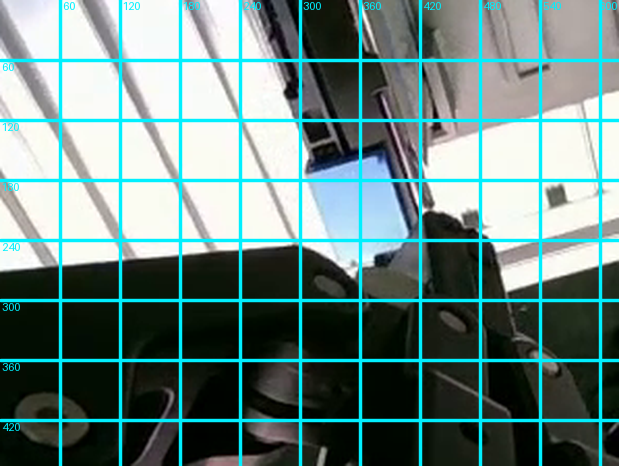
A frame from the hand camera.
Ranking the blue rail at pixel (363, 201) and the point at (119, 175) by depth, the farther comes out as the point at (119, 175).
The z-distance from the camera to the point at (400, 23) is 0.270 m.
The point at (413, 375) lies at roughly 0.101 m from the camera.
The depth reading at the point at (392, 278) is 0.140 m.
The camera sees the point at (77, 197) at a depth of 0.393 m.
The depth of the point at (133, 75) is 0.365 m.
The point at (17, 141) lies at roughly 0.384 m from the camera.
